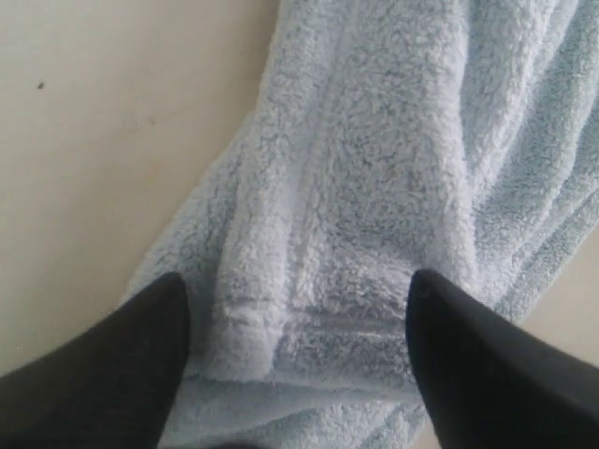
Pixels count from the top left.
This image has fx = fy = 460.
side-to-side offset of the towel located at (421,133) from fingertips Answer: 3.4 cm to the right
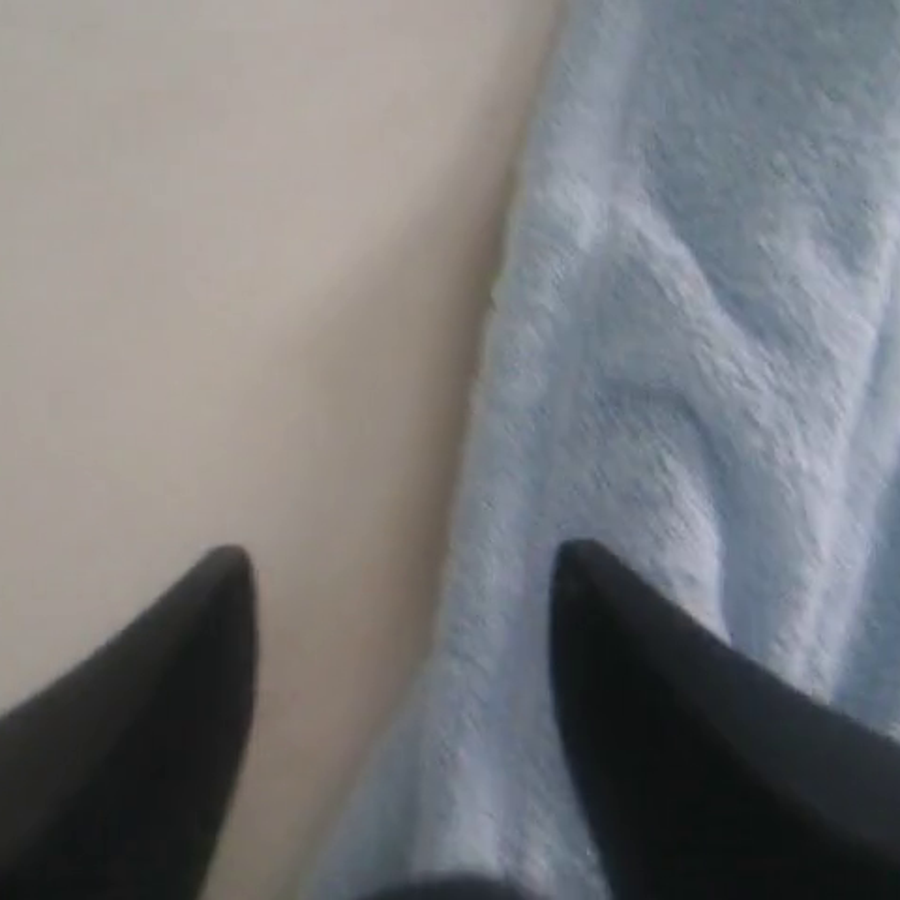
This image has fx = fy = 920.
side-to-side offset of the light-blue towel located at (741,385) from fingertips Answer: 7.3 cm to the right
